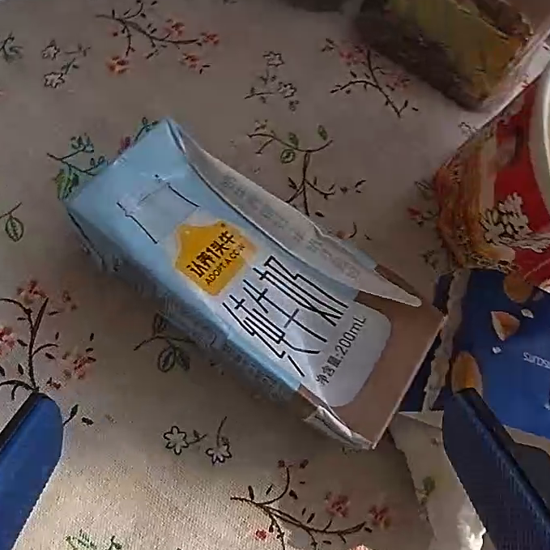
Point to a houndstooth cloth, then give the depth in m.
Not found.

